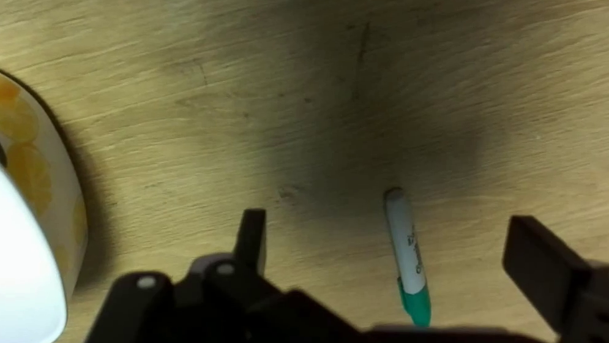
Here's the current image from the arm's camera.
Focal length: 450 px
Prompt: Which of these is closer to the viewer: pixel x=19, y=38 or pixel x=553, y=261?
Response: Weighing pixel x=19, y=38 against pixel x=553, y=261 for camera distance, the nearer is pixel x=553, y=261.

Prompt: Does the camera see the green marker at a greater distance than pixel x=76, y=259? (yes/no)
Not visible? Then just say n/a.
Response: yes

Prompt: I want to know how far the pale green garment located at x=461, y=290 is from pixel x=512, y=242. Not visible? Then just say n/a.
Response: n/a

